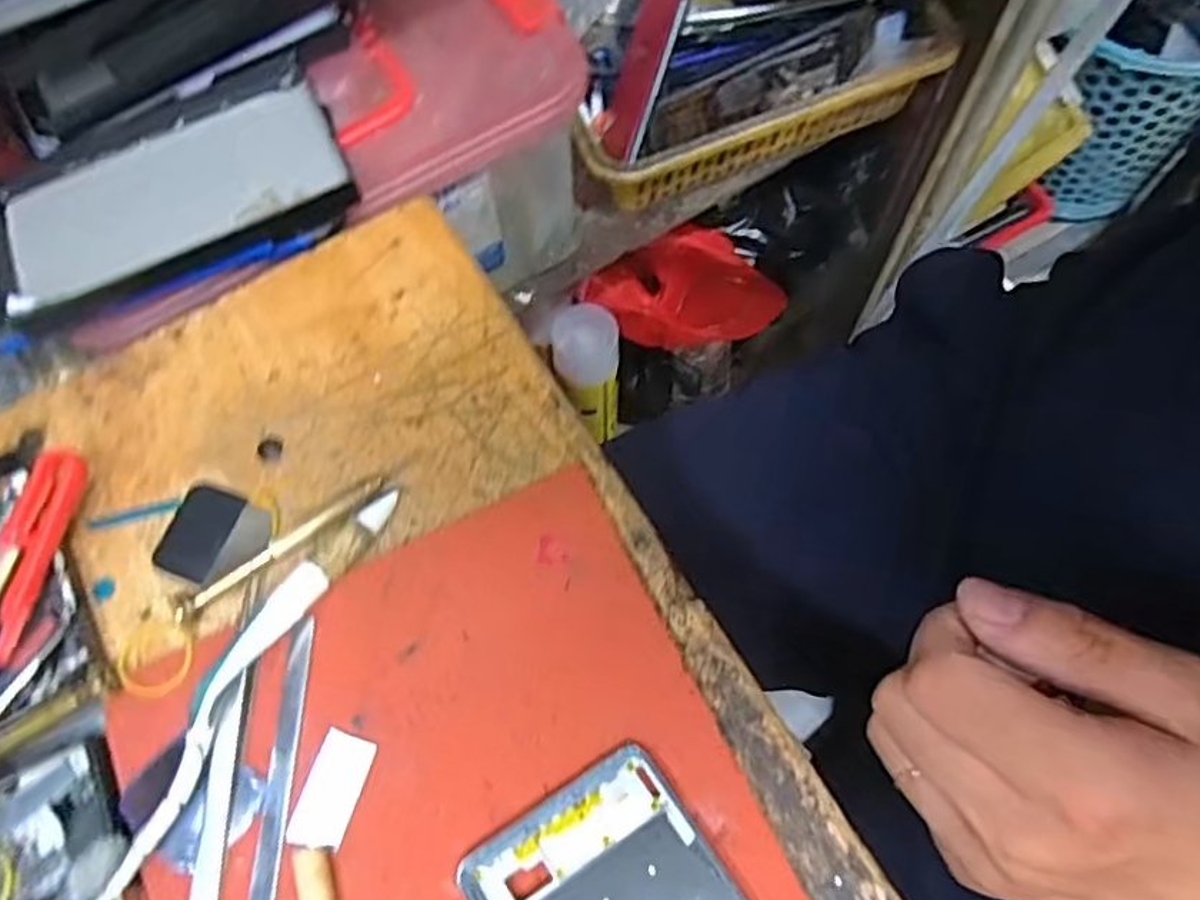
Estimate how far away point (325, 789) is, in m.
0.28
